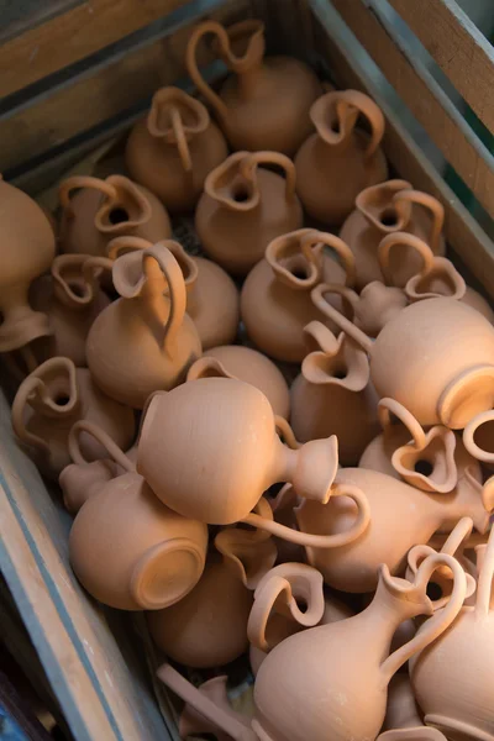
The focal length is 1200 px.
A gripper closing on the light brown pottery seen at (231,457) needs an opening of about 0.082 m.
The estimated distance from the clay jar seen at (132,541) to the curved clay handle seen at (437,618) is 0.185 m.
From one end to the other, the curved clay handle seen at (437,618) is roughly 0.076 m.
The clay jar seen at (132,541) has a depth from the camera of 0.715 m.
